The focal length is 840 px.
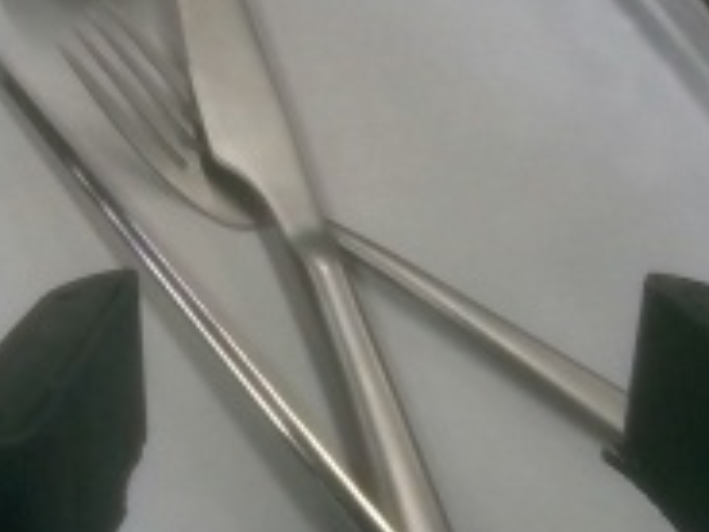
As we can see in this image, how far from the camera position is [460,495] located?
178mm

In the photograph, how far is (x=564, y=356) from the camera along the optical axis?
19.4 centimetres

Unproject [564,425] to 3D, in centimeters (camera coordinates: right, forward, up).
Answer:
(4.6, 18.7, -3.5)

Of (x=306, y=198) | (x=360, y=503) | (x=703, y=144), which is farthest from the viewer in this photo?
(x=703, y=144)

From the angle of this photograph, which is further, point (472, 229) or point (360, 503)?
point (472, 229)

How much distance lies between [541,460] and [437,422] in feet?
0.08

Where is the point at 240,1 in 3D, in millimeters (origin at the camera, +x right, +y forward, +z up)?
(-30, 221, 70)

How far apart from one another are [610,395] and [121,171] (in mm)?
125

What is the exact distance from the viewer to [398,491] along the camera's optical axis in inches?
6.89

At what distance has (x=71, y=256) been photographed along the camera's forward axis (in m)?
0.19

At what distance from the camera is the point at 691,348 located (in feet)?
0.30

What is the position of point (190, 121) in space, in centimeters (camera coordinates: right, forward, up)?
(-4.1, 20.9, 3.6)

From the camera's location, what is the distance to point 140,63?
215 mm

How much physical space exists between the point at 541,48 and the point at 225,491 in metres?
0.15

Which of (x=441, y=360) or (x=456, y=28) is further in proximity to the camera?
(x=456, y=28)

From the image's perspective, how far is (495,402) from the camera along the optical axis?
0.614 ft

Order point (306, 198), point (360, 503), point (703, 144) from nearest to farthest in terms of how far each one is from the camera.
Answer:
1. point (360, 503)
2. point (306, 198)
3. point (703, 144)

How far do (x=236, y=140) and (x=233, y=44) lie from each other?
29mm

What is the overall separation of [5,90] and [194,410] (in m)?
0.10

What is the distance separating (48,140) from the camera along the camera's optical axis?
202mm

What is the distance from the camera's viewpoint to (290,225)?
196 mm

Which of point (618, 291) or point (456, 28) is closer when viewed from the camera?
point (618, 291)

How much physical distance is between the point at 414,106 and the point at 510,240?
0.04 metres
